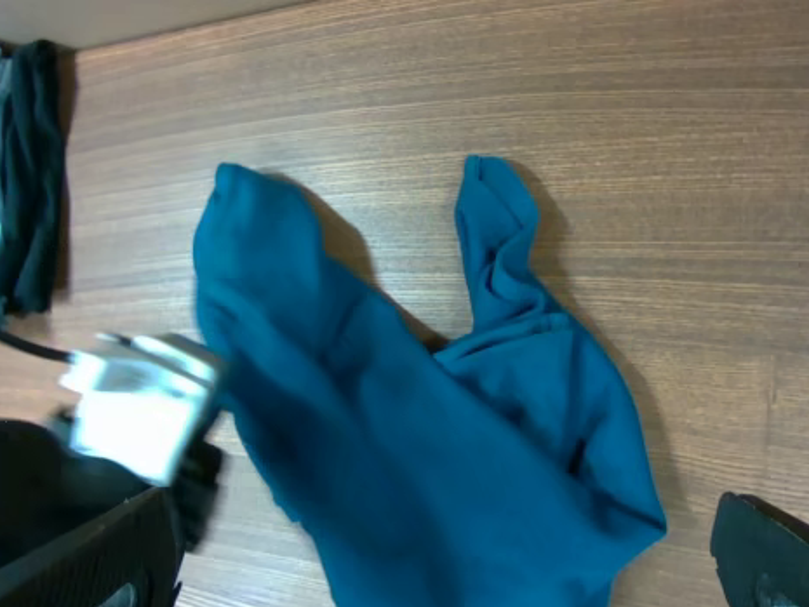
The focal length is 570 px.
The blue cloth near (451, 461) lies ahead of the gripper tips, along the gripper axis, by 23.6 cm.
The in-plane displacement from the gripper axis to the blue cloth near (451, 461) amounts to 0.7 cm left and 18.2 cm down.
